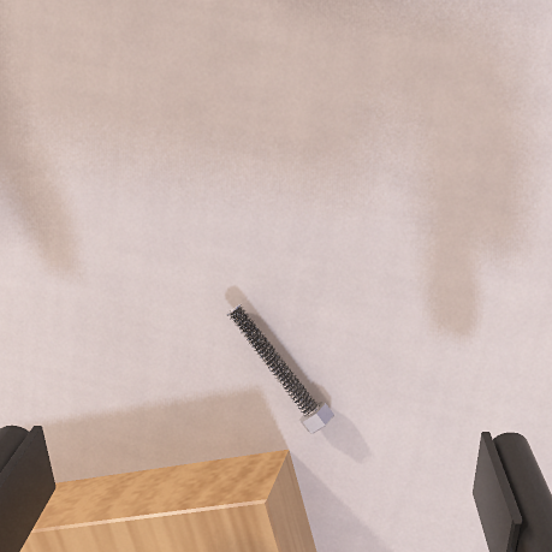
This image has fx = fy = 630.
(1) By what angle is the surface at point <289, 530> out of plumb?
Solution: 0°
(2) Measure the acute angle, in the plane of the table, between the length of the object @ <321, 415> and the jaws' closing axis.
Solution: 52°
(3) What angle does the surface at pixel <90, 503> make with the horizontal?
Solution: 90°
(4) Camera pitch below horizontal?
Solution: 72°
